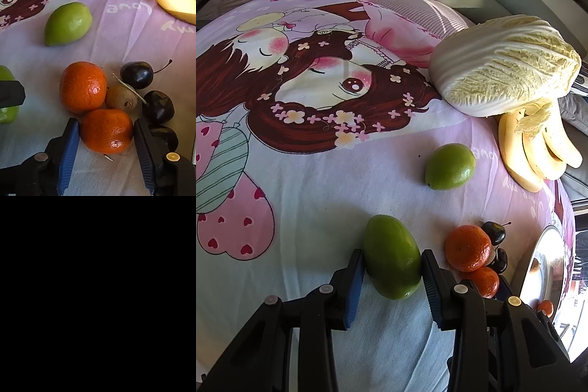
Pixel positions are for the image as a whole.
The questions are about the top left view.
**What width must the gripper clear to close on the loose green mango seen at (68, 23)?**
Around 4.9 centimeters.

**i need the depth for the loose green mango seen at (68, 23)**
Around 16.0 centimeters.

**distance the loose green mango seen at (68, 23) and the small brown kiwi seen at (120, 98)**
Around 8.4 centimeters.

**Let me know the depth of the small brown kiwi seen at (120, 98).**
Around 13.4 centimeters.

